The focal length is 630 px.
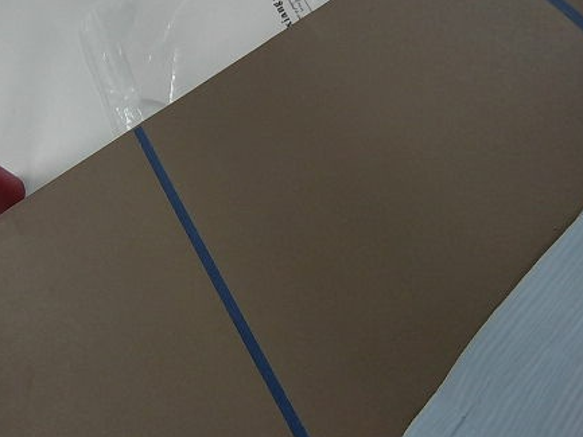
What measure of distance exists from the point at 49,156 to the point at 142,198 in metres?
0.249

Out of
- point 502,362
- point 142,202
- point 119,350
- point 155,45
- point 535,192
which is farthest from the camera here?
point 155,45

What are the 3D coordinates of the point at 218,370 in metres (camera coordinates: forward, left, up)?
(0.530, 0.061, -0.128)

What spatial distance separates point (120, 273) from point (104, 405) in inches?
4.65

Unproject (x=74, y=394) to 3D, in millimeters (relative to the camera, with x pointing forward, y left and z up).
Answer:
(554, 192, -156)

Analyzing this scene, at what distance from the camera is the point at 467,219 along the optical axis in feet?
1.725

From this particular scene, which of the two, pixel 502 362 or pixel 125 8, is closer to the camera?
pixel 502 362

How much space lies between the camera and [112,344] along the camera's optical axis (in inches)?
22.12

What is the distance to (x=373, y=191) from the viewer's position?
1.820 feet

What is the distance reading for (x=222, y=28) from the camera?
797mm

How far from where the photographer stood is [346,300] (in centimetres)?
52.6

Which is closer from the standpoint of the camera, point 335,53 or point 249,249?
point 249,249

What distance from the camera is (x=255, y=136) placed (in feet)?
1.986

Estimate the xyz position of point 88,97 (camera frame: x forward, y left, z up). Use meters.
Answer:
(0.810, 0.267, 0.159)

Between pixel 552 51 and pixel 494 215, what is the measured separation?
0.545ft

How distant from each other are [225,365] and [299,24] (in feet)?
1.142

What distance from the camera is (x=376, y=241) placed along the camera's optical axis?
1.765 feet

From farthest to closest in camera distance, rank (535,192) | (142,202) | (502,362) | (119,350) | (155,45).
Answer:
(155,45), (142,202), (119,350), (535,192), (502,362)

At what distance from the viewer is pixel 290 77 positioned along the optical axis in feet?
2.036

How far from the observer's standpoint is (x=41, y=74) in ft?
2.773

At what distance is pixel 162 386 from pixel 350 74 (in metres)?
0.336

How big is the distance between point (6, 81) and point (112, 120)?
19.7 cm

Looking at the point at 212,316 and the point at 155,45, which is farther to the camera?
the point at 155,45
